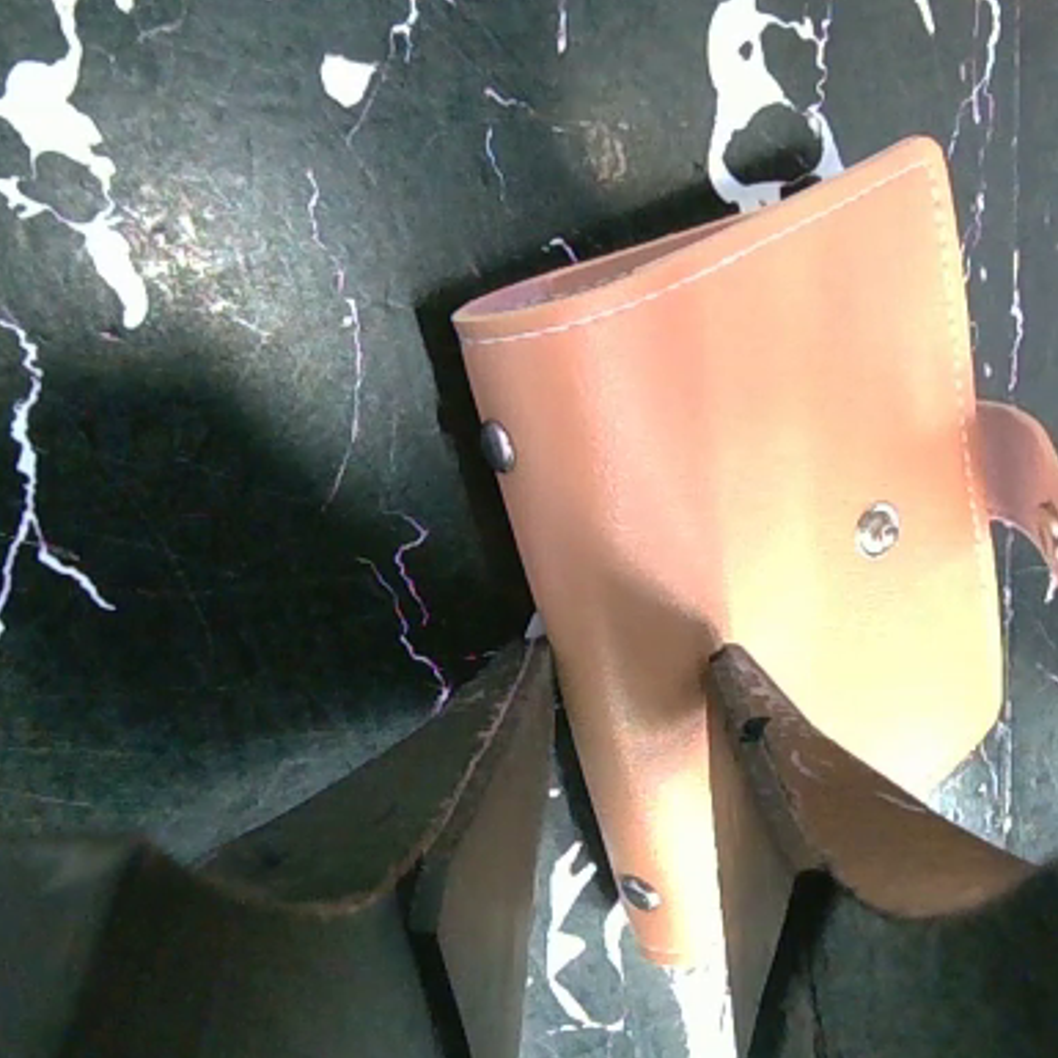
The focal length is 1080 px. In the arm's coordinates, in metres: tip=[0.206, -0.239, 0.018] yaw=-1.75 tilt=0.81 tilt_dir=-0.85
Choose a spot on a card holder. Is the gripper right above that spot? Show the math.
Card holder: pixel (746, 465)
Going straight down, the gripper lands at: (625, 668)
Gap right in the picture ≈ 0.012 m
Gap up in the picture ≈ 0.030 m
Picture right, in the arm's axes = (cos(yaw), sin(yaw)) = (cos(-1.75), sin(-1.75)) = (-0.178, -0.984)
Picture up, in the arm's axes = (-sin(yaw), cos(yaw)) = (0.984, -0.178)
Move = gap right * picture right + gap up * picture up = 0.012 * (-0.178, -0.984) + 0.030 * (0.984, -0.178) = (0.027, -0.017) m
Goal = tip + move = (0.206, -0.239) + (0.027, -0.017) = (0.233, -0.256) m
Distance to move = sqrt(0.027^2 + (-0.017)^2) = 0.032 m
Lined up (within 0.02 m)? 0.032 >= 0.02, so no
